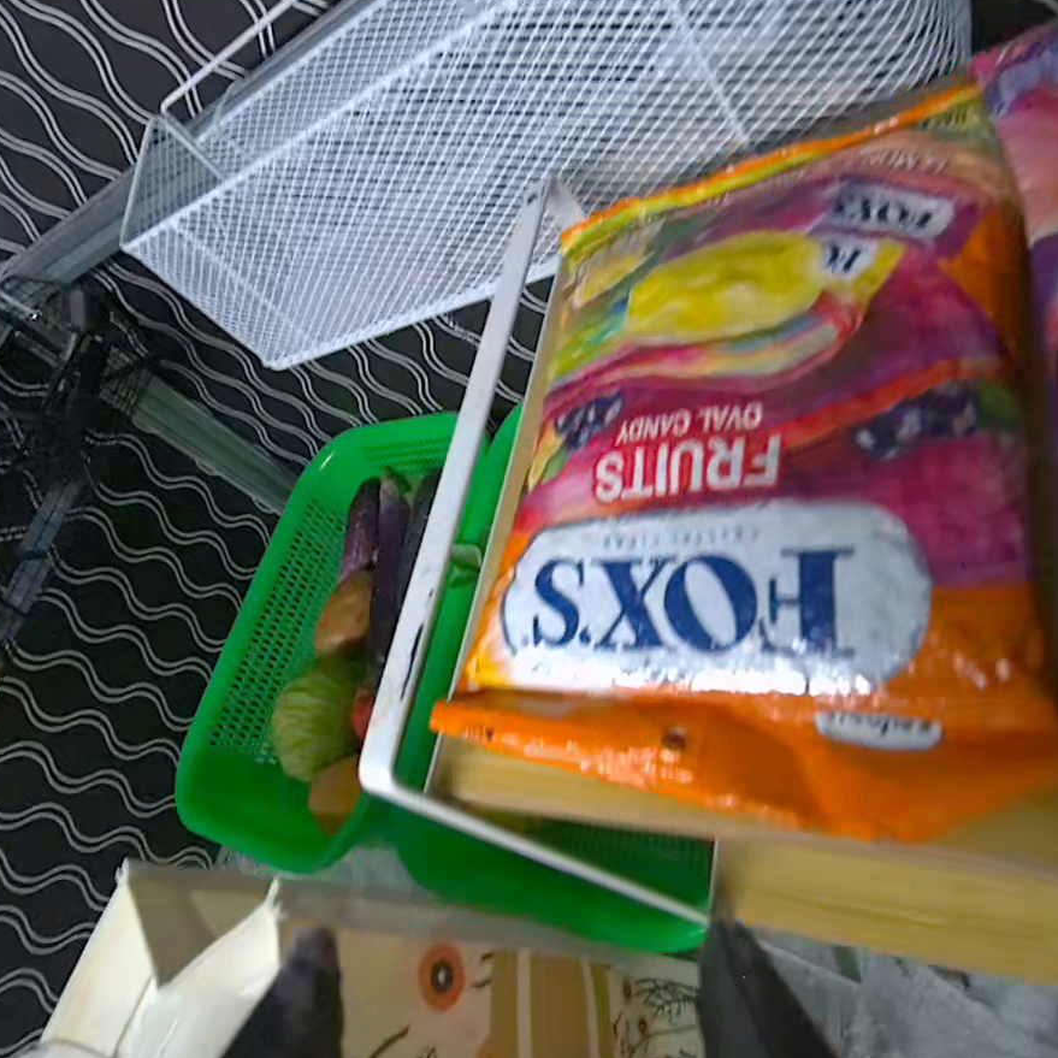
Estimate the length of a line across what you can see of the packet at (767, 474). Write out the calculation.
Actual span: about 11.3 cm
Edges: (518, 495), (1027, 453)
Span in the image = sqrt((1027 - 518)^2 + (495 - 453)^2) = 511 px
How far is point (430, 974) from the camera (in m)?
0.333
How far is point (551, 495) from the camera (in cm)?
20.3
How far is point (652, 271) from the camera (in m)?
0.215
